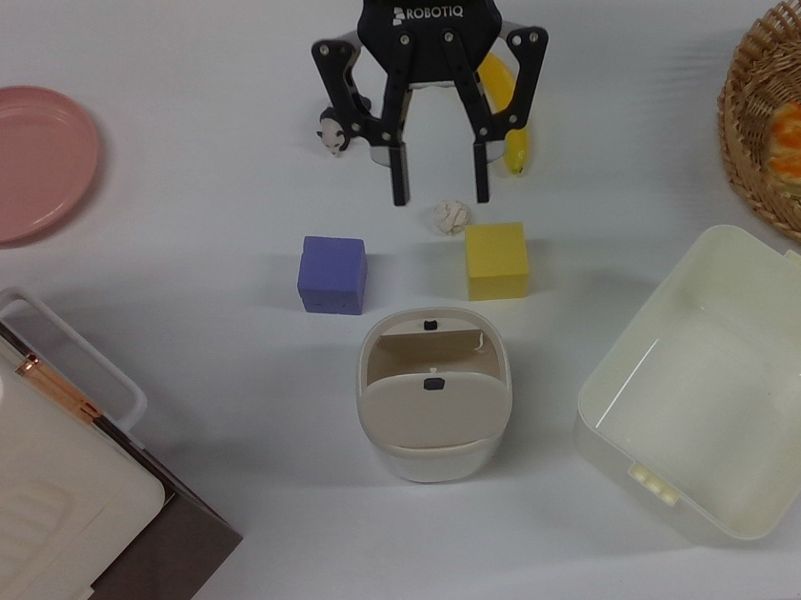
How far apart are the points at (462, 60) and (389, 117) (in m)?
0.056
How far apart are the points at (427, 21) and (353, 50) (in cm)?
4.8
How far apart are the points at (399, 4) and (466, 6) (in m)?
0.038
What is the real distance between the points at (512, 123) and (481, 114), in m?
0.019
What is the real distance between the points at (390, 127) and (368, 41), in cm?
5.0
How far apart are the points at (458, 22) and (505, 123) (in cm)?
6.3
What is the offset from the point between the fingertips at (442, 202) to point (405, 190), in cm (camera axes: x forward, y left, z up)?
0.0, 2.3, 0.7
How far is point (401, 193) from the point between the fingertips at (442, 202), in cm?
2.6
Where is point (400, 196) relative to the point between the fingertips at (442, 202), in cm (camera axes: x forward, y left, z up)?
-1.0, 2.5, 0.3
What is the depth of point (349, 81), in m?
0.502
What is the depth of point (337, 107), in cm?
50.0
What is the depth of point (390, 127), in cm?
50.1
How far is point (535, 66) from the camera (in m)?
0.483
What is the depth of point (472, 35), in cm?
48.2
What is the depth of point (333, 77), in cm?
49.6
